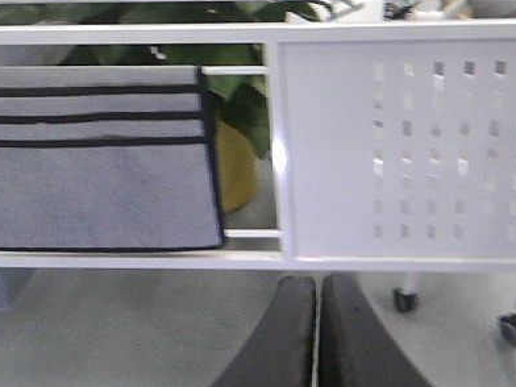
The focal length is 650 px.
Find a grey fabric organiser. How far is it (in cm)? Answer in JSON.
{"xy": [58, 158], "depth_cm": 93.5}
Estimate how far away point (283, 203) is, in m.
0.90
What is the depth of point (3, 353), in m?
1.45
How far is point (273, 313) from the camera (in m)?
0.10
